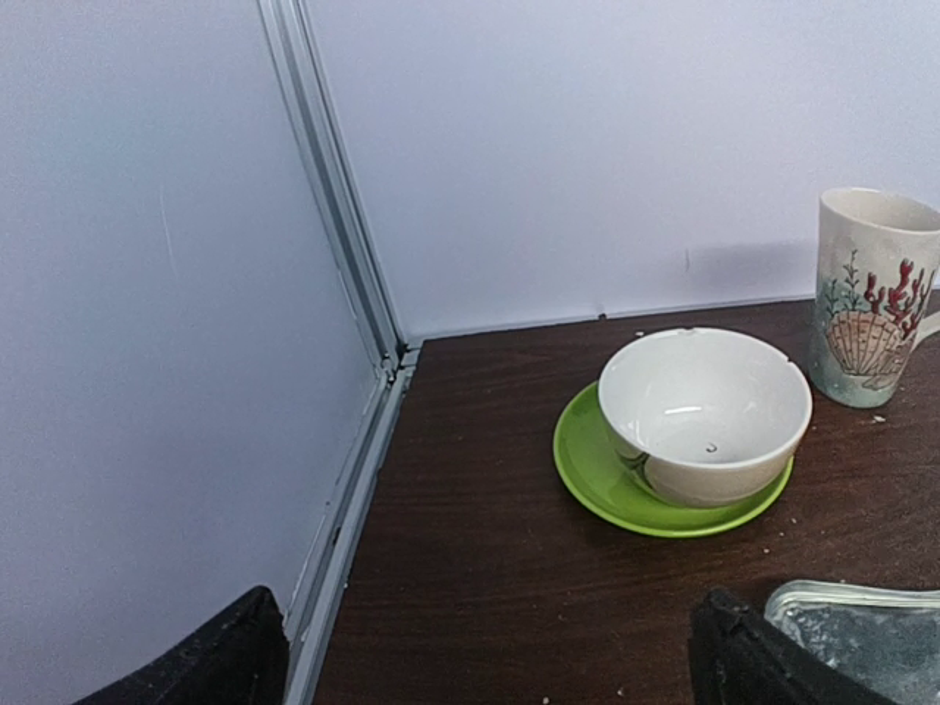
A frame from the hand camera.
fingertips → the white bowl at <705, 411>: 24.5 cm
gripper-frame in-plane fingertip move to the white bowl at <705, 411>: right 13.9 cm / down 5.9 cm
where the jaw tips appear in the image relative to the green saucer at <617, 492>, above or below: below
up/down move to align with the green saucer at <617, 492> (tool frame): down 8.9 cm
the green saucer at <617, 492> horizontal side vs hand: right
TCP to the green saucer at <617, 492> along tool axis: 15.4 cm
